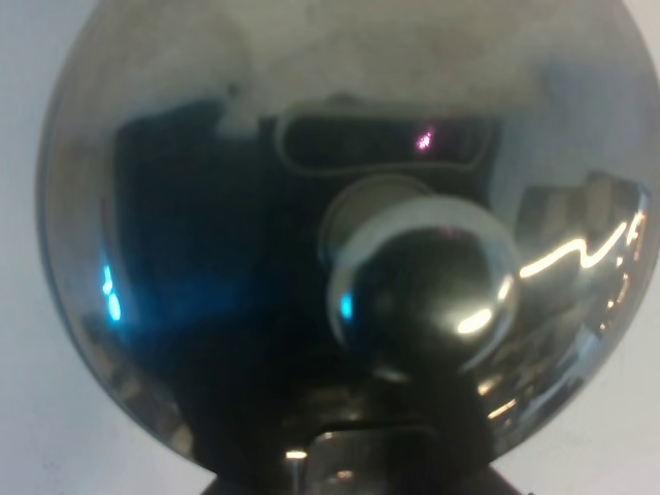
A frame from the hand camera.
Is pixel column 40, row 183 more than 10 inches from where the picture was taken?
Nope.
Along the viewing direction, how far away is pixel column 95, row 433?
7 inches.
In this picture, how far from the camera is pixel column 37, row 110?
6 inches.
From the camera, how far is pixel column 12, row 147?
6 inches.
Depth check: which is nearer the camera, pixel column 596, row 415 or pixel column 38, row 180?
Pixel column 38, row 180.
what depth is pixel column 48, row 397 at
7 inches.
